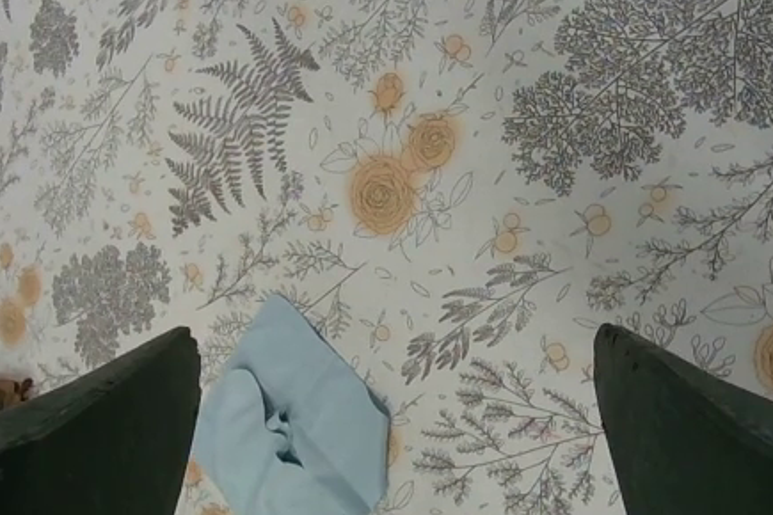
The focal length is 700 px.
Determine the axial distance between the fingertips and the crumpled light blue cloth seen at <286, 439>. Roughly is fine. The fingertips would draw even with the crumpled light blue cloth seen at <286, 439> after a forward move of 11 centimeters.
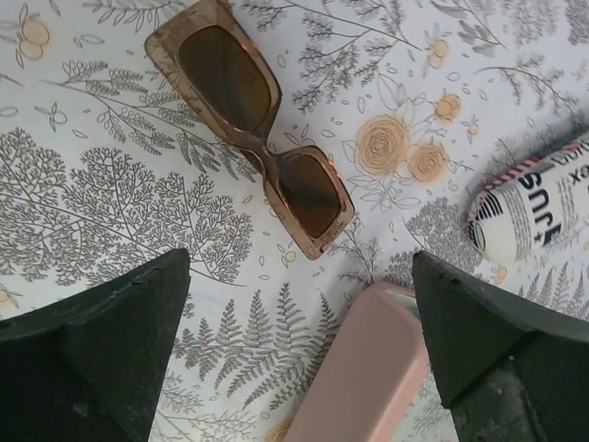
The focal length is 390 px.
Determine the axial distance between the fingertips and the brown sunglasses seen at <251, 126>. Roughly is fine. The fingertips would draw even with the brown sunglasses seen at <251, 126> after a forward move of 7 centimeters.
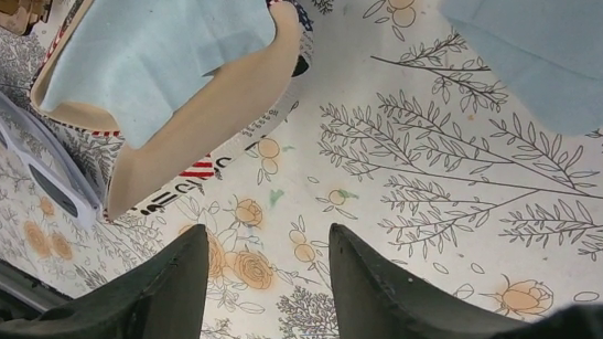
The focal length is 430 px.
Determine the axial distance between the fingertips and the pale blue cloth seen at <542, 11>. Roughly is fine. The fingertips would draw even with the pale blue cloth seen at <542, 11> after a forward move of 5 centimeters.
